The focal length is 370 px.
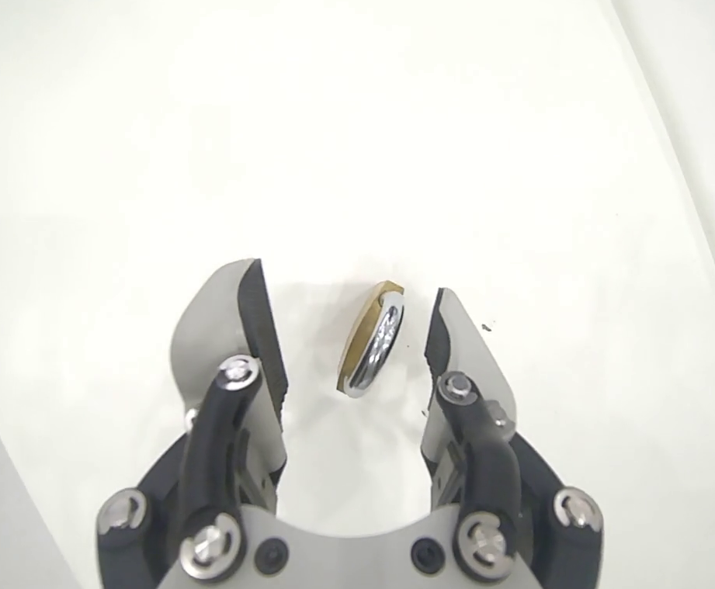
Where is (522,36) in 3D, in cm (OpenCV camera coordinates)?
(7.7, -12.1, 17.1)

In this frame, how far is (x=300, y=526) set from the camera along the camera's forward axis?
17.4 cm

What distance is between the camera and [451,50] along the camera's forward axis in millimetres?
170

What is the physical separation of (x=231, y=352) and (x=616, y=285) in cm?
17.6

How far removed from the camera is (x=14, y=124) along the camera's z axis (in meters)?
0.17

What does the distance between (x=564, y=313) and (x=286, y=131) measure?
15.5 cm

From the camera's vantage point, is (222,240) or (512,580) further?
(222,240)

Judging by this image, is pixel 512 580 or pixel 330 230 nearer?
pixel 512 580

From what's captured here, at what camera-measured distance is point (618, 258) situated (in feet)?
0.57

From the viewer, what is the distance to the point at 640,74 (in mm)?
172

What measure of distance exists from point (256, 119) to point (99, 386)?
0.469ft

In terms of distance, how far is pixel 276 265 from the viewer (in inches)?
6.69

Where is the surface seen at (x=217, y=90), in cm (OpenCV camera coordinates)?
(-6.4, -9.3, 16.8)

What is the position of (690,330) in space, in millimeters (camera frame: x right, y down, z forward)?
(165, 18, 176)

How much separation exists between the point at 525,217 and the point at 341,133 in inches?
3.66

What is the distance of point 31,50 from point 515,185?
0.24m

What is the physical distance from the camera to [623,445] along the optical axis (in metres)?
0.18

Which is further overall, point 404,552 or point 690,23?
point 690,23

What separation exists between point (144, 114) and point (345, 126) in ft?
0.30

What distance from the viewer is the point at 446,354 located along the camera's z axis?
10.6 centimetres

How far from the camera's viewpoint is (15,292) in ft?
0.55
